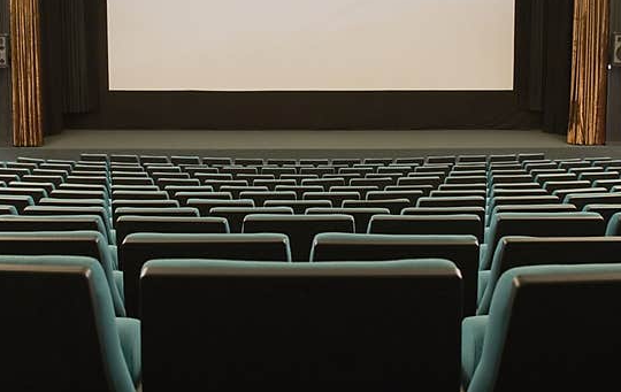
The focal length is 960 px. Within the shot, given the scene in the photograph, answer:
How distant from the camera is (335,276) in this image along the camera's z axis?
1892mm

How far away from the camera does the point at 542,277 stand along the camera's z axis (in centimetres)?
190

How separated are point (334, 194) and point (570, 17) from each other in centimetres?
1312

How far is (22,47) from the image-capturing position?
18410 mm

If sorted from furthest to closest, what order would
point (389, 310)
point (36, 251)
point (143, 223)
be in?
point (143, 223) > point (36, 251) > point (389, 310)

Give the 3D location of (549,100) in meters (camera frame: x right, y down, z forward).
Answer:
(4.92, -1.97, 19.85)

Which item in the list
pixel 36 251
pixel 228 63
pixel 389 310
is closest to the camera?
pixel 389 310

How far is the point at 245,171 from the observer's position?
39.7 ft

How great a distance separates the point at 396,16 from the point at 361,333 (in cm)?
1814

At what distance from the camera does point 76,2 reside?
19282mm

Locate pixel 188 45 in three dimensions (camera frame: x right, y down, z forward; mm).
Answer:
(-2505, -3082, 19612)

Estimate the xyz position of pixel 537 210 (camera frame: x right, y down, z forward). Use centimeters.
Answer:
(145, 9, 614)

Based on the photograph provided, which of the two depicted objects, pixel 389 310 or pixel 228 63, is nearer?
pixel 389 310

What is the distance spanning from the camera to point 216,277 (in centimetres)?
190

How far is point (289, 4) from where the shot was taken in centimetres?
1942

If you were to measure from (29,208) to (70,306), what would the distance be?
13.4 ft

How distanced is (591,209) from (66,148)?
45.1ft

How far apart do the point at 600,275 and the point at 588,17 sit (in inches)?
706

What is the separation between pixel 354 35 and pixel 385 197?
40.5ft

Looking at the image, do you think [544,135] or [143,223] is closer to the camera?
[143,223]

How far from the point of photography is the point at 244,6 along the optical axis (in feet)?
63.7

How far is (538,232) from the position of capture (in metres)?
4.81
